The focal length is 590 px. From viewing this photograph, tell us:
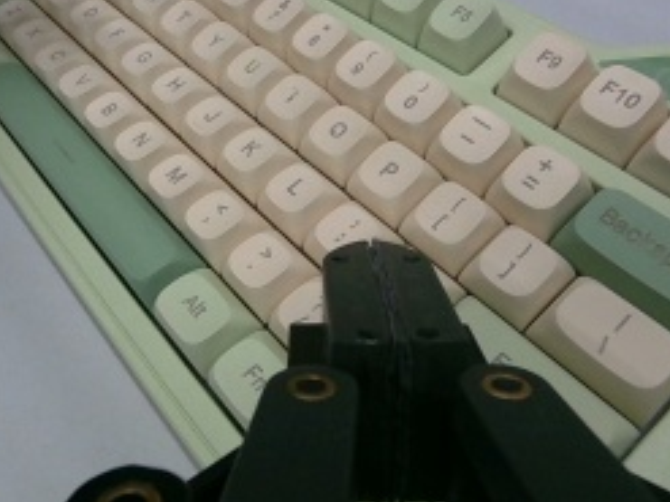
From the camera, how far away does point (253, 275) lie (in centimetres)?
13.6

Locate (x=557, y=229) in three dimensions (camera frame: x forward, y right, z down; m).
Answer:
(0.131, 0.049, -0.005)

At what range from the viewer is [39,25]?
0.669 ft

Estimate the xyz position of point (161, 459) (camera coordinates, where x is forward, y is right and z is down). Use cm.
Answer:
(14.6, -4.4, 5.2)

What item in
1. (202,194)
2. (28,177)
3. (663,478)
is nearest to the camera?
(663,478)

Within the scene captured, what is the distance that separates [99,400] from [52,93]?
0.332 feet

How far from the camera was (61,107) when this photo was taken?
0.185 metres

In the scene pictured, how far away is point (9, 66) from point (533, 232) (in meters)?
0.178

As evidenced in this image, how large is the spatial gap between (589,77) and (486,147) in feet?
0.101

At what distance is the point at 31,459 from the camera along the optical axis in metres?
0.152

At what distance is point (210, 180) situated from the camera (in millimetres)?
155

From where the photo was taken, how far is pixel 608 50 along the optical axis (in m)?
0.154

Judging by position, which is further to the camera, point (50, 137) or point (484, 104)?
point (50, 137)

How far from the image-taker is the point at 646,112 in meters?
0.131

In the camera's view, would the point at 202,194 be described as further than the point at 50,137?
No

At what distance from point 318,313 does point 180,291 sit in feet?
0.113

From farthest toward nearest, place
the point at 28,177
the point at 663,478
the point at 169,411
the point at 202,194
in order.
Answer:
the point at 28,177
the point at 202,194
the point at 169,411
the point at 663,478

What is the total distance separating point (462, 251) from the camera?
5.14 inches

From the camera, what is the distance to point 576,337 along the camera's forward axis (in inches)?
4.55

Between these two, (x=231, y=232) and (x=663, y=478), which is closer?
(x=663, y=478)

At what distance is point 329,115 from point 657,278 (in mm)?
86

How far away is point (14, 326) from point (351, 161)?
4.46 inches

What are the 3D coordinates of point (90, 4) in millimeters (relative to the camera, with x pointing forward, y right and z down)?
(203, -86, -87)
